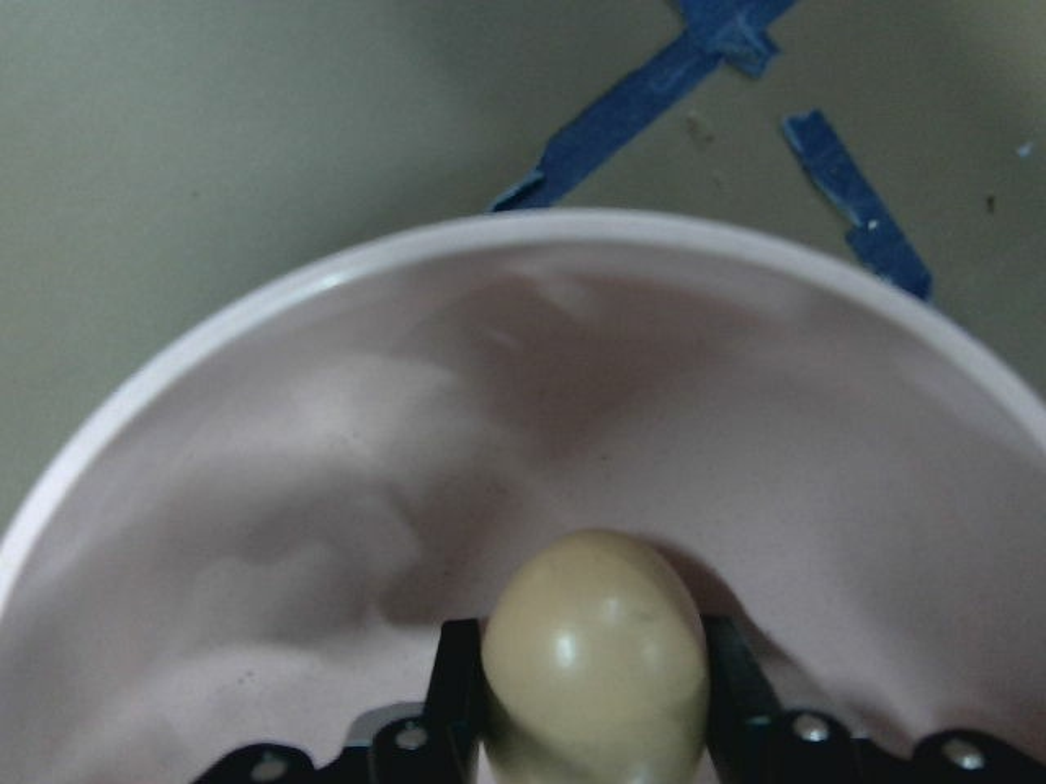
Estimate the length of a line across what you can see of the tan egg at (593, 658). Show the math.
Actual span ≈ 3.9 cm
Edge pixels: (483, 664), (705, 652)
Span in pixels = sqrt((705 - 483)^2 + (664 - 652)^2) = 222 px
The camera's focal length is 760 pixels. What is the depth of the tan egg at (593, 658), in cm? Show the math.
Depth = focal length * actual span / span in pixels = 760 * 3.9 / 222 = 13.4 cm
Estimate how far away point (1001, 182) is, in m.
0.150
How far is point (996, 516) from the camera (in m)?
0.142
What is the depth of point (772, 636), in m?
0.152
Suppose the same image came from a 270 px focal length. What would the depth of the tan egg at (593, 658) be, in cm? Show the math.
Depth = focal length * actual span / span in pixels = 270 * 3.9 / 222 = 4.7 cm
